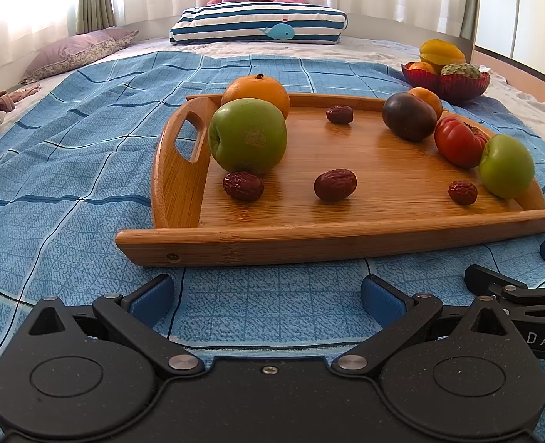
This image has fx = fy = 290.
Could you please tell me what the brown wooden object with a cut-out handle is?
It is a wooden serving tray.
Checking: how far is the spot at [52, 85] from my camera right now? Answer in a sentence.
The depth is 69.2 centimeters.
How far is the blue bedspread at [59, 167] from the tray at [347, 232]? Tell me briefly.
Roughly 27.9 centimeters in a straight line.
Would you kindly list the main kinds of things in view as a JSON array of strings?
["tray", "green apples", "oranges", "dried red dates", "dark purple round fruit", "red round fruit", "red container of fruit", "blue bedspread", "cushions", "curtains", "black gripper"]
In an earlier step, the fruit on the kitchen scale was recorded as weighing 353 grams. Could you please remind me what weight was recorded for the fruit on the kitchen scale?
The recorded weight was 353 grams.
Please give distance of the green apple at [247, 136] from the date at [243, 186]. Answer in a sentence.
I'd say 3.4 centimeters.
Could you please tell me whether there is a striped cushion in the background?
Yes, there is a striped cushion in the background.
